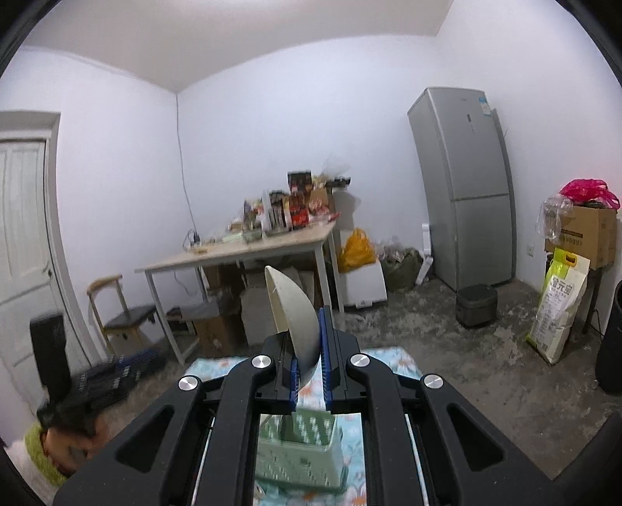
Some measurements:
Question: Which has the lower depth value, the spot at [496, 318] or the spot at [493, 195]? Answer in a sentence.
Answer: The nearer one is the spot at [496, 318].

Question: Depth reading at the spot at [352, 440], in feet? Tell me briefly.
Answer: Roughly 1.0 feet.

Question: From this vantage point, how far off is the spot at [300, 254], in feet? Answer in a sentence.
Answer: Its depth is about 6.6 feet.

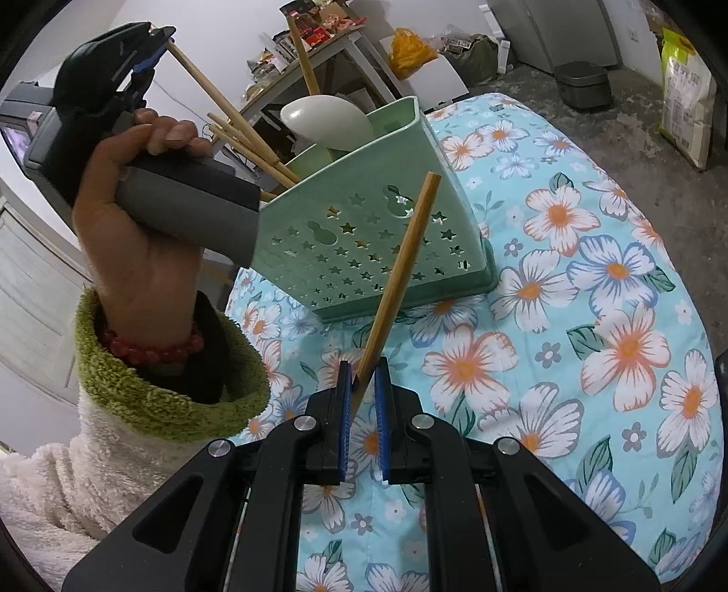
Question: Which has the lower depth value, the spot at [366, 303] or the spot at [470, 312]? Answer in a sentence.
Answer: The nearer one is the spot at [470, 312].

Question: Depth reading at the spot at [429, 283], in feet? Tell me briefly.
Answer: Roughly 0.7 feet.

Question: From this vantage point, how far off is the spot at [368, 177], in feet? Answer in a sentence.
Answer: Its depth is about 0.5 feet.

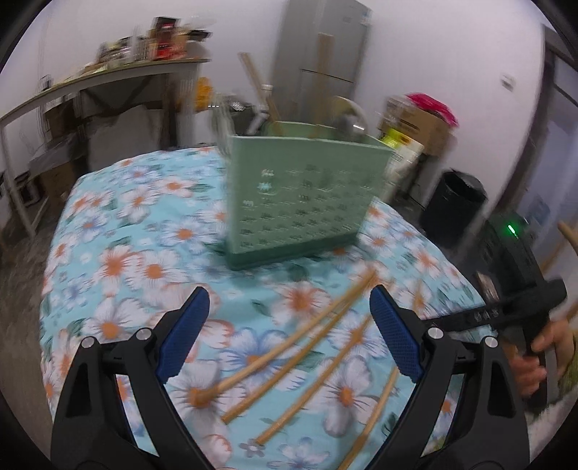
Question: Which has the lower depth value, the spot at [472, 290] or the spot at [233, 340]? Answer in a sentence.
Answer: The nearer one is the spot at [233, 340].

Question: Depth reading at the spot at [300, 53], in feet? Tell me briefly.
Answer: Roughly 4.8 feet.

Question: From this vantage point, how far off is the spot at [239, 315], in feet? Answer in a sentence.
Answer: Its depth is about 0.6 feet.

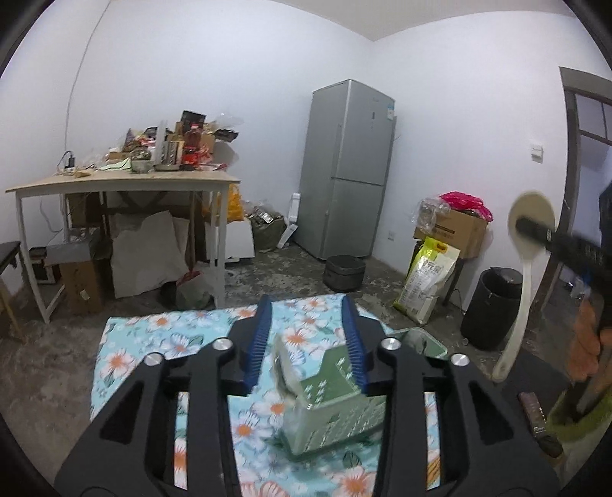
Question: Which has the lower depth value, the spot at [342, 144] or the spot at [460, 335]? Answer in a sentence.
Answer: The nearer one is the spot at [460, 335].

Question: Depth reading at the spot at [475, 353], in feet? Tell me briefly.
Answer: Roughly 3.4 feet.

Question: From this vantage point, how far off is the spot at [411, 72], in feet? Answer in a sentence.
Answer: Its depth is about 5.7 feet.

